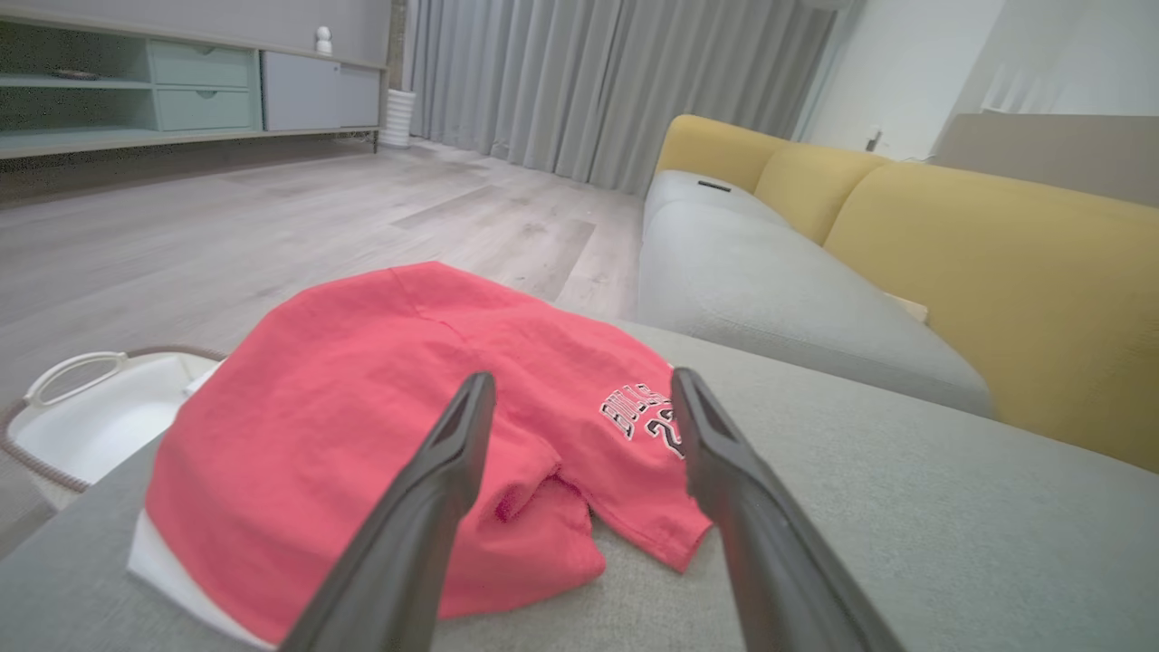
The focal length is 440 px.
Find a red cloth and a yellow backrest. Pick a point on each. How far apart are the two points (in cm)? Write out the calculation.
Red cloth: pixel (295, 436), depth ≈ 19.6 cm
Yellow backrest: pixel (1024, 256), depth ≈ 78.3 cm
Difference across the image ≈ 97.4 cm
Depth difference = 78.3 − 19.6 = 58.7 cm
Total distance = √(difference across the image² + depth difference²) = √(97.4² + 58.7²) = 113.7 cm
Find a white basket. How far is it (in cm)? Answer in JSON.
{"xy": [130, 406], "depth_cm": 54.8}
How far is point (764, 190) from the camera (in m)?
2.501
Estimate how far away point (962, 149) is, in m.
1.475
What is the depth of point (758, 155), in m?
2.636
